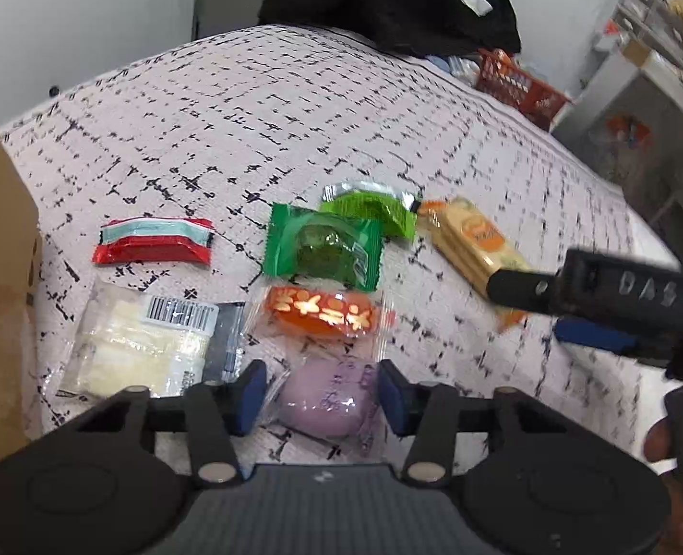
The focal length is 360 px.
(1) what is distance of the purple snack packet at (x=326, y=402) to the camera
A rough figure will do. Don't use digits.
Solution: Thirteen centimetres
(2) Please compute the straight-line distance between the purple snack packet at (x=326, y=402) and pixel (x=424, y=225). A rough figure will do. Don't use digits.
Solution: Sixteen centimetres
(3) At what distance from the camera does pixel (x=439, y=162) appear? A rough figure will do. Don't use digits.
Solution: Thirty-one centimetres
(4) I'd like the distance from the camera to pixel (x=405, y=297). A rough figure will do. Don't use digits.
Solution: Twenty-one centimetres
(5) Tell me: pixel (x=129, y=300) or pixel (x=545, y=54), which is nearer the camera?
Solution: Pixel (x=129, y=300)
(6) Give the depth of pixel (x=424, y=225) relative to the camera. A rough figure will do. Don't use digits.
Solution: Twenty-five centimetres
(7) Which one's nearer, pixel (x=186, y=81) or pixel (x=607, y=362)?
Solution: Pixel (x=607, y=362)
